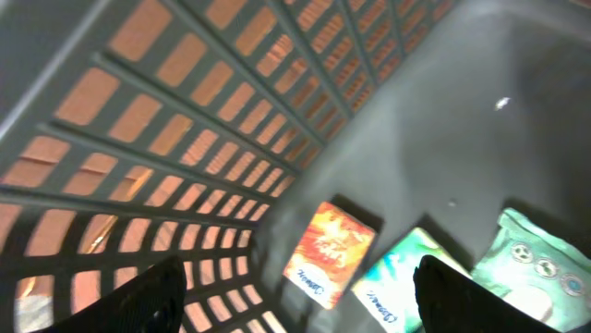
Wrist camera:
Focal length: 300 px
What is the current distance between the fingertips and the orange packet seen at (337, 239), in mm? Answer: approx. 159 mm
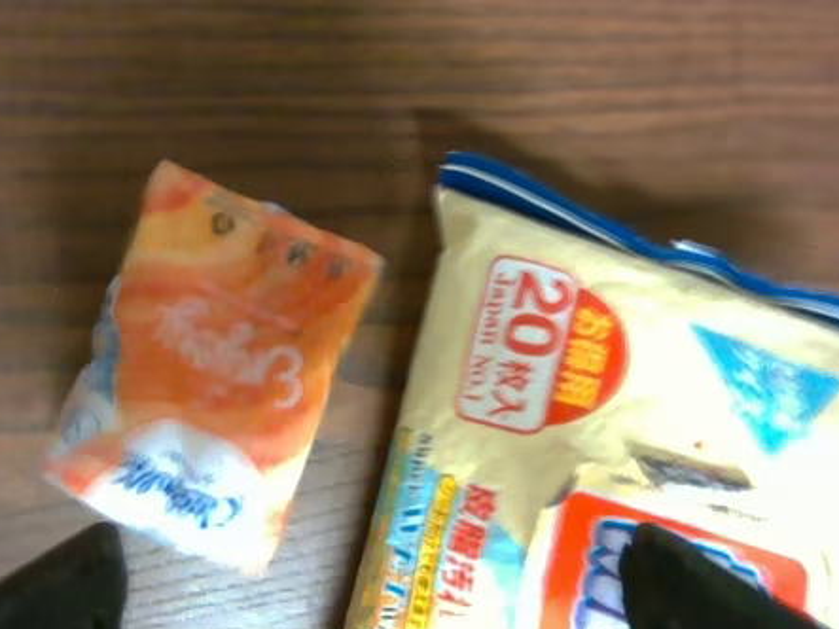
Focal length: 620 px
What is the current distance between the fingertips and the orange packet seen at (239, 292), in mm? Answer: approx. 57 mm
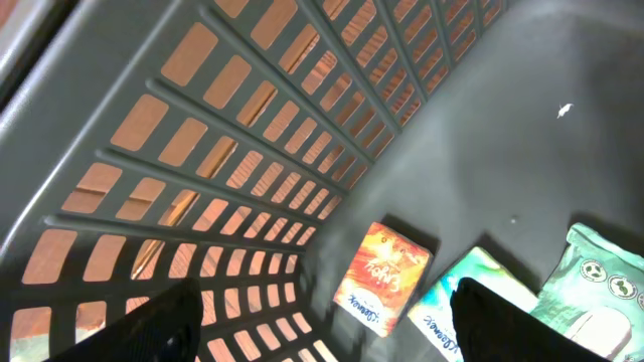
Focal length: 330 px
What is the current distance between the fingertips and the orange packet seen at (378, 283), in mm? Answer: approx. 170 mm
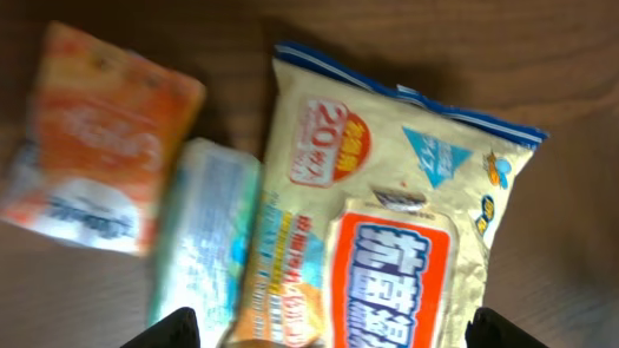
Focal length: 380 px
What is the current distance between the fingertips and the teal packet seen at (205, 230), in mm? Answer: approx. 77 mm
